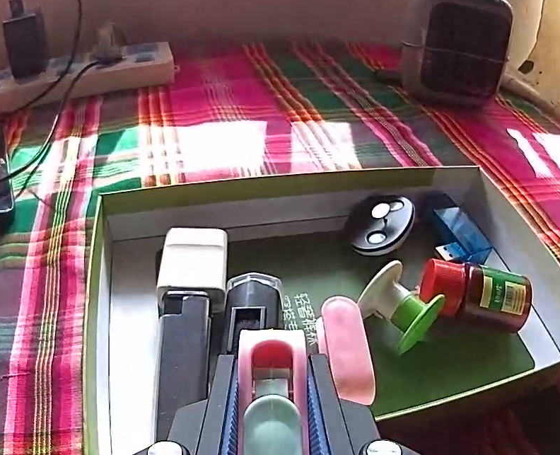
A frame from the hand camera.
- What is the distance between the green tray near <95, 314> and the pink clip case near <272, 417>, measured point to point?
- Around 10.8 centimeters.
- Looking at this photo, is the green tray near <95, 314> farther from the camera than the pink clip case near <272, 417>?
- yes
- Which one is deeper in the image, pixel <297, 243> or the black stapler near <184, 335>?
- Pixel <297, 243> sits farther back.
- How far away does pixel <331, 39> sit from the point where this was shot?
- Around 56.1 centimeters.
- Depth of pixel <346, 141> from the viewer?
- Close to 35.3 centimeters.
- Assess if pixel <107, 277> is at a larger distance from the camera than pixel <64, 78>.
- no
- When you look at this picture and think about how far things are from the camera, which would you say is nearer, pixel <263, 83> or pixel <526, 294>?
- Pixel <526, 294> is nearer.
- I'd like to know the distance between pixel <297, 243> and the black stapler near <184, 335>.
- Close to 9.9 centimeters.
